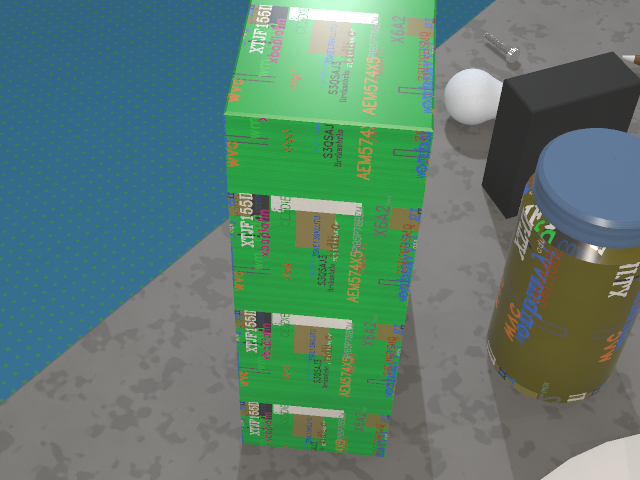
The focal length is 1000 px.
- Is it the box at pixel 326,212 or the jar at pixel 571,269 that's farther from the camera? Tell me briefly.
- The jar, I'd say.
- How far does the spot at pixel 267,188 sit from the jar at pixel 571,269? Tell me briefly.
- Around 0.138 m.
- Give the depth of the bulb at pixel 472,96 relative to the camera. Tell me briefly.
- I'd say 0.571 m.
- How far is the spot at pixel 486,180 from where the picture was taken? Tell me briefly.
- Somewhere near 0.553 m.
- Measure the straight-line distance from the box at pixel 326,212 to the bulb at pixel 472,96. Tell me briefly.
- The distance is about 0.266 m.
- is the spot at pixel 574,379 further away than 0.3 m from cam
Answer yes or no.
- Yes.
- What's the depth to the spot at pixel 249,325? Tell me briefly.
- Roughly 0.380 m from the viewpoint.
